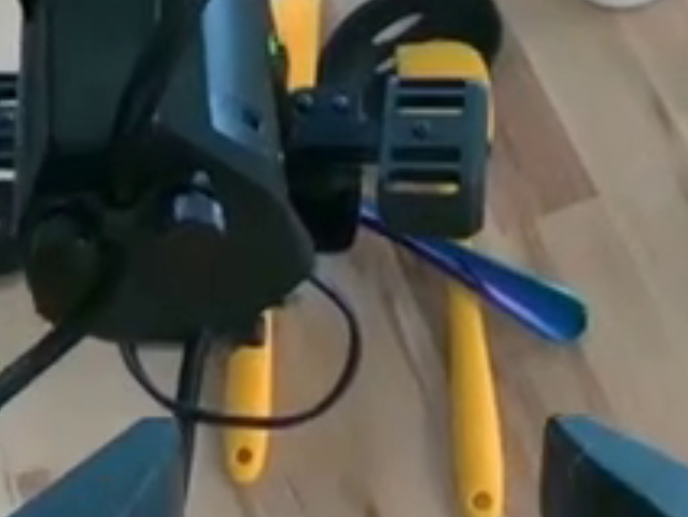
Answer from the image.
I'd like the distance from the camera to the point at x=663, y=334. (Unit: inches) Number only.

16.5

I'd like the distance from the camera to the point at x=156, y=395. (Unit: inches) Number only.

15.7

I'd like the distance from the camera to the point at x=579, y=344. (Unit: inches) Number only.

16.5

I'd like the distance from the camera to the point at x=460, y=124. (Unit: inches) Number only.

13.0

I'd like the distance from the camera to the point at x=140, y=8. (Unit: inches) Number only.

8.4

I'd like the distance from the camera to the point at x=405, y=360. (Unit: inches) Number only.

16.6

